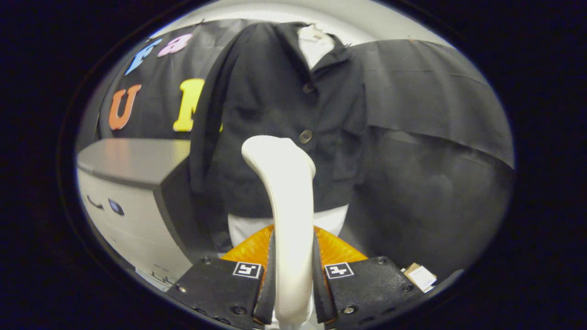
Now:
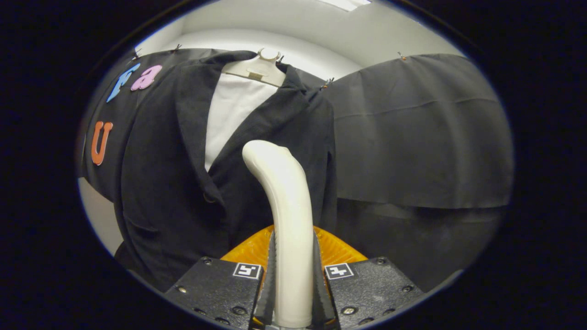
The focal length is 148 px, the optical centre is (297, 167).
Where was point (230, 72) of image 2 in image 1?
[302, 34]
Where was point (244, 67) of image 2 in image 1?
[308, 31]
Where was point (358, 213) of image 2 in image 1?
[378, 139]
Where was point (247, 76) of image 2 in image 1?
[312, 37]
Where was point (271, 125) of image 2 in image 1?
[336, 62]
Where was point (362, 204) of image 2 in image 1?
[381, 132]
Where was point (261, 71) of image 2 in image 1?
[318, 35]
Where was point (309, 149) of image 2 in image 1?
[354, 79]
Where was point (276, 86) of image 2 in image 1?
[331, 45]
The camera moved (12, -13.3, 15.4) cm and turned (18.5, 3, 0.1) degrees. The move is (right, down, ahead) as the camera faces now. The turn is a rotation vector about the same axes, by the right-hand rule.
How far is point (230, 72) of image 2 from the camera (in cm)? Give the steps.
In image 1: (302, 34)
Lens distortion: too large to triangulate
Estimated depth ~ 19.7 cm
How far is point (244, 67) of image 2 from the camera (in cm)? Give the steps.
In image 1: (308, 31)
Lens distortion: too large to triangulate
Estimated depth ~ 21.4 cm
